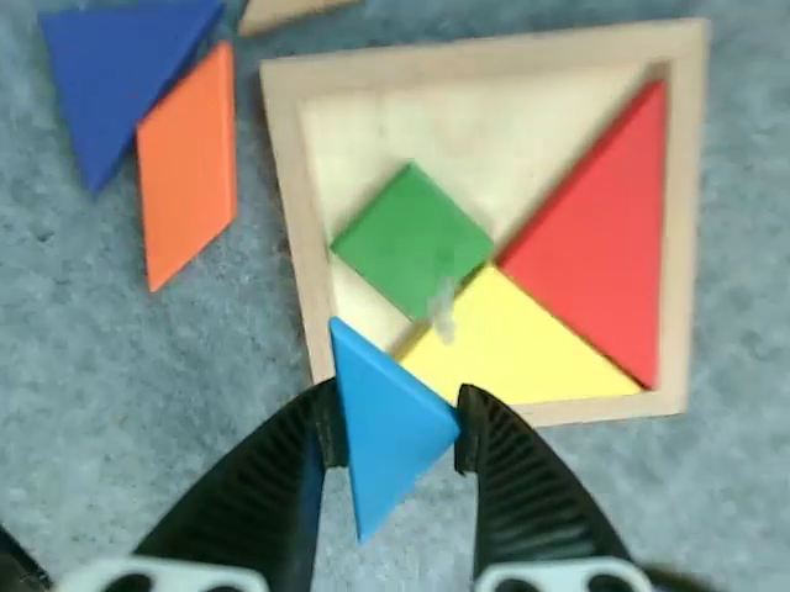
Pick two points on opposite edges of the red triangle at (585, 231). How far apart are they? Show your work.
Actual size ≈ 4.1 cm
Endpoints: (522, 229), (660, 235)
Size in pixels = √((660 − 522)² + (235 − 229)²) = 138 px
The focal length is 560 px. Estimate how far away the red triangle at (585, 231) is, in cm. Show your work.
Depth = focal length × actual size ÷ size in pixels = 560 × 4.1 ÷ 138 = 16.6 cm
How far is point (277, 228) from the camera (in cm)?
17.3
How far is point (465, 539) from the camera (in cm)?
20.9
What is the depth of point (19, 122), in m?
0.163
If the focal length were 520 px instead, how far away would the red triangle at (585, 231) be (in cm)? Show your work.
Depth = focal length × actual size ÷ size in pixels = 520 × 4.1 ÷ 138 = 15.4 cm
